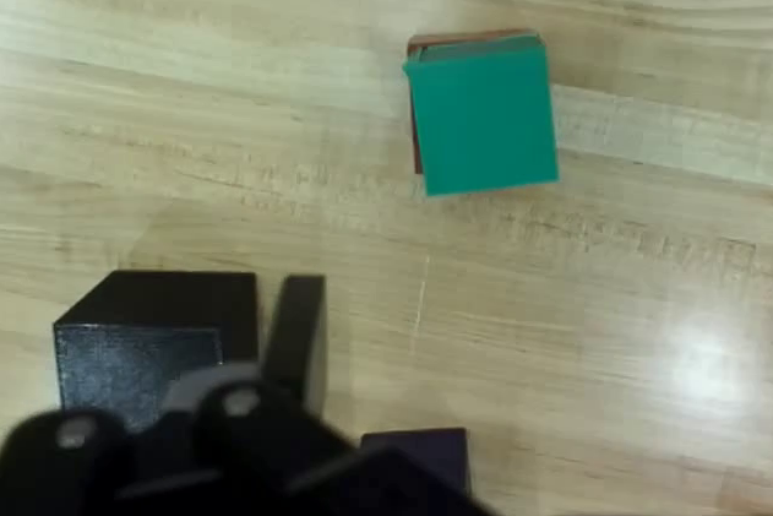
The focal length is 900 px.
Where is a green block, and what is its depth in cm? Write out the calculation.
Position in the image: (482, 80)
Edge pixels: (473, 43), (490, 188)
Size in the image = √((490 - 473)² + (188 - 43)²) = 146 px
Physical size ≈ 5.3 cm
Depth = focal length · physical size / size in the image = 900 · 5.3 / 146 = 32.7 cm
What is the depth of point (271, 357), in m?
0.13
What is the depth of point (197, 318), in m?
0.35
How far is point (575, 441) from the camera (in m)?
0.42
